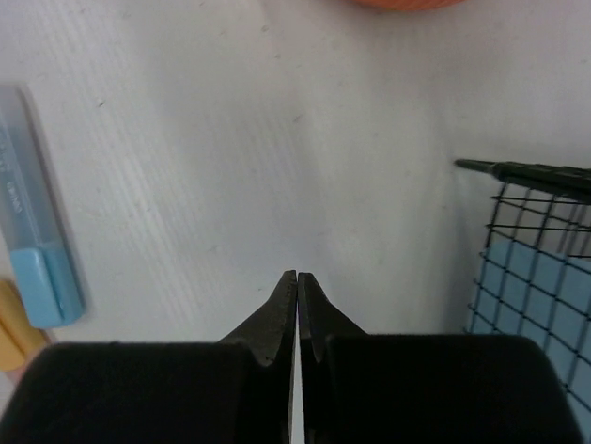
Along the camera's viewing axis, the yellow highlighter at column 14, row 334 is 185 mm out.
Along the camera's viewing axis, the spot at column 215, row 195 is 187 mm out.
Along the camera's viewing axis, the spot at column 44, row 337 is 195 mm out.
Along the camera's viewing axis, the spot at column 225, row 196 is 188 mm out.
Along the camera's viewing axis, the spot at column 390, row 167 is 190 mm out.
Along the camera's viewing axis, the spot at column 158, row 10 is 164 mm out.
